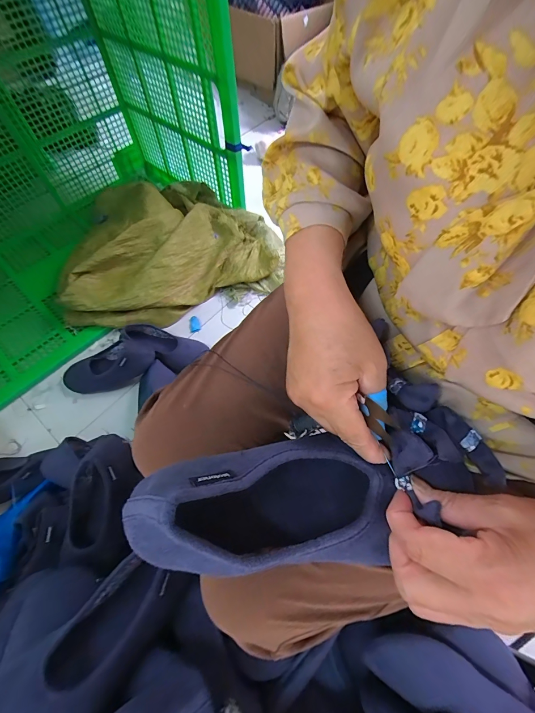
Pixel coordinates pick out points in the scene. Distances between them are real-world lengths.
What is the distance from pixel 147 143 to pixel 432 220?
1.33m

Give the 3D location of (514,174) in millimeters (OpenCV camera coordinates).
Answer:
(123, -91, 158)

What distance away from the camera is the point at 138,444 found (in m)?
0.31

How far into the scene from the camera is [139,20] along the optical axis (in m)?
0.80

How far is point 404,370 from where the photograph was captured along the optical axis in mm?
278

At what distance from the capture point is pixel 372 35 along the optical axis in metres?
0.17

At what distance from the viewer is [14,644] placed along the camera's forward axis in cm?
35.1

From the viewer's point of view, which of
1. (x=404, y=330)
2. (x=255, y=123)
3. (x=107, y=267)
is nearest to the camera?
(x=404, y=330)

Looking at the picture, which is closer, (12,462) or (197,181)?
(12,462)

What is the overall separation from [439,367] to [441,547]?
121mm

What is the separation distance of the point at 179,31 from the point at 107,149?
1.824ft

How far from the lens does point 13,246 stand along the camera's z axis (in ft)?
3.48

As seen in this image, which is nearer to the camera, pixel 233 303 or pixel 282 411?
pixel 282 411

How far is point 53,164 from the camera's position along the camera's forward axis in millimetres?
1043

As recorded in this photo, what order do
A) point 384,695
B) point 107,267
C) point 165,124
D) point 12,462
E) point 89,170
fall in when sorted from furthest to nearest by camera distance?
1. point 89,170
2. point 165,124
3. point 107,267
4. point 12,462
5. point 384,695

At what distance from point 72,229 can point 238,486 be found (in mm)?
1354

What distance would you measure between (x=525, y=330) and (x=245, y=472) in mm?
183

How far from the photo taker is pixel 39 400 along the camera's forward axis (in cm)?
83.1

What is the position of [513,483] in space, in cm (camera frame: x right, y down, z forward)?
(20.4, 10.5, 26.2)

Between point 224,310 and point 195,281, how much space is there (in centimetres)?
11.8

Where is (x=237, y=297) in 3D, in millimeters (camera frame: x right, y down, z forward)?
(-91, -180, 971)

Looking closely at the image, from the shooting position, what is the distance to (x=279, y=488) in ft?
0.82

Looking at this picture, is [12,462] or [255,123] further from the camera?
[255,123]
